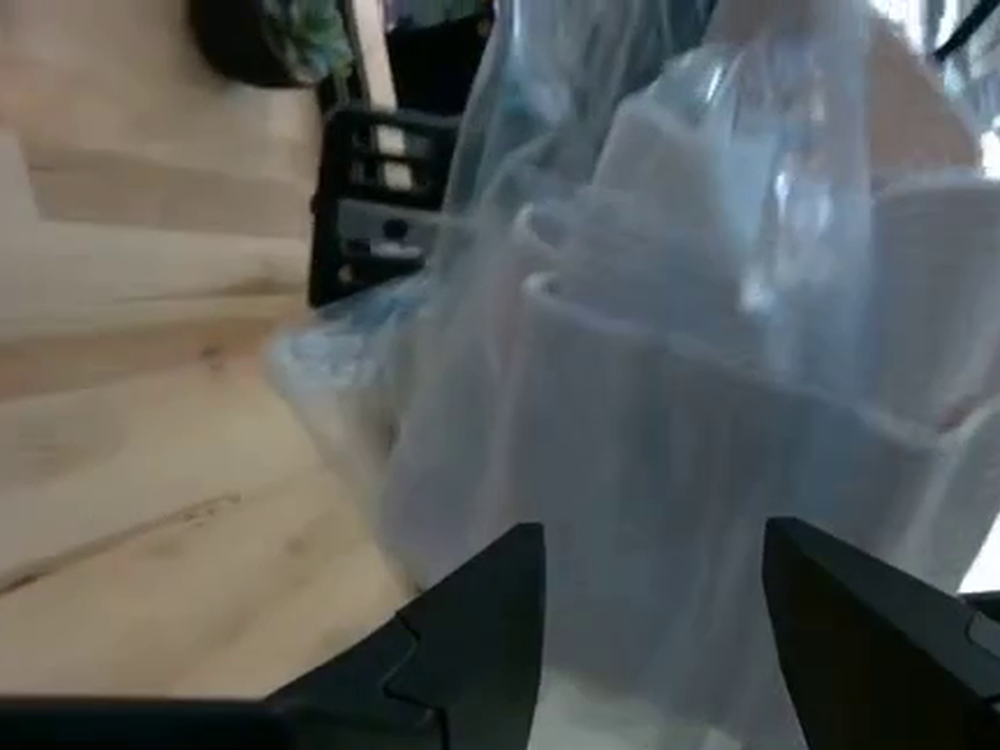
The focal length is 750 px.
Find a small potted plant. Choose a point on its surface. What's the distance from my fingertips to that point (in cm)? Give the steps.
Where the fingertips would meet: pixel (649, 553), depth ≈ 11.0 cm
Small potted plant: pixel (274, 42), depth ≈ 51.6 cm
Forward = object depth − fingertip depth = 51.6 − 11.0 = 40.6 cm
Right of the fingertips ≈ -22.2 cm
Down from the fingertips ≈ -28.3 cm
Total distance = √(forward² + right² + down²) = √(40.6² + (-22.2)² + (-28.3)²) = 54.2 cm
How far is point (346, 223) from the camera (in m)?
0.206
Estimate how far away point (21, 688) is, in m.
0.349
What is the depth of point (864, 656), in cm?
7.4
